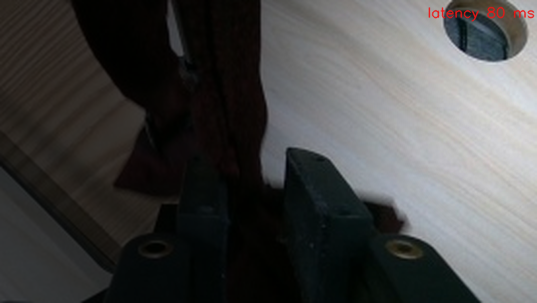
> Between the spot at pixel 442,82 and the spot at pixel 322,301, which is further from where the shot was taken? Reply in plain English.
The more distant is the spot at pixel 442,82.
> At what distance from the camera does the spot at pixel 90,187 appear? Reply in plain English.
8.3 in or so.
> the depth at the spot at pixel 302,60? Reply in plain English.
The spot at pixel 302,60 sits about 10.0 in away.
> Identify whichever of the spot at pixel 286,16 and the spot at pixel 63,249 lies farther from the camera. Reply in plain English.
The spot at pixel 286,16 is more distant.
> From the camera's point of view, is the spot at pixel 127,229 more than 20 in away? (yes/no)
no
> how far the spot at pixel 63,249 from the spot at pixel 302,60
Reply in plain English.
That's roughly 6.7 in.
